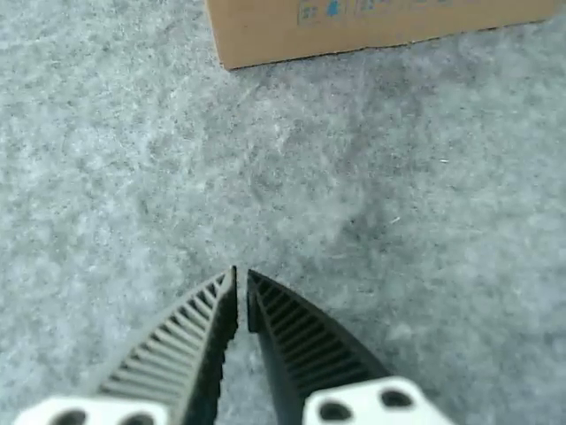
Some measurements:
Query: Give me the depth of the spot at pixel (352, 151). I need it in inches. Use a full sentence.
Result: The estimated depth of the spot at pixel (352, 151) from the camera is 6.0 inches.
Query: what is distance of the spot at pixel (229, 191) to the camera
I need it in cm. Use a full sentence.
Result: The spot at pixel (229, 191) lies at roughly 15.3 centimetres from the camera.
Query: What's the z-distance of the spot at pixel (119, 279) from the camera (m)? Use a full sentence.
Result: In camera coordinates, the spot at pixel (119, 279) has a depth of 0.151 metres.
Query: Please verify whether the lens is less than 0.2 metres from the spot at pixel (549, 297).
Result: Yes
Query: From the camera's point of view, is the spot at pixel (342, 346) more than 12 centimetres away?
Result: No
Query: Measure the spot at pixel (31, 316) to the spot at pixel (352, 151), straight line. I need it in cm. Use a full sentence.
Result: The straight-line distance between the spot at pixel (31, 316) and the spot at pixel (352, 151) is 13.6 centimetres.
